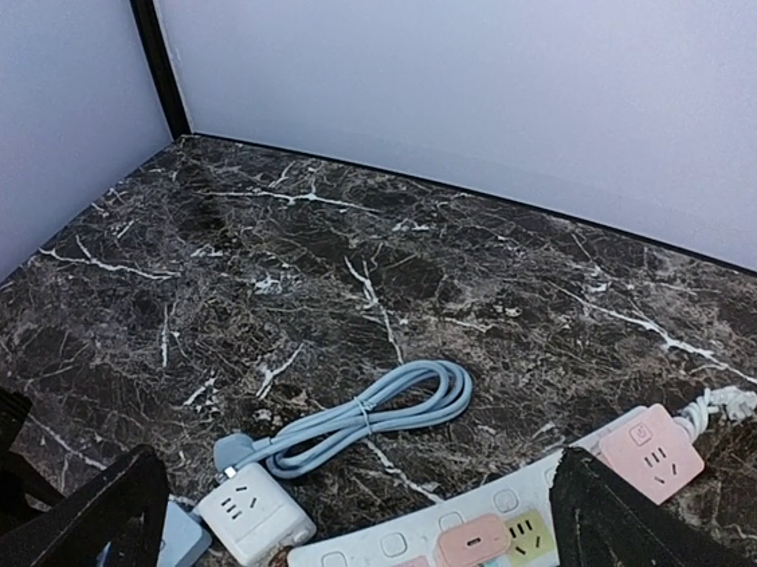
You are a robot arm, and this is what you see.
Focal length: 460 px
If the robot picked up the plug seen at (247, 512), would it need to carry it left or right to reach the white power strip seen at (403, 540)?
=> right
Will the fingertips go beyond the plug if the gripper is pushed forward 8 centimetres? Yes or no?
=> no
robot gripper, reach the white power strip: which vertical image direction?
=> down
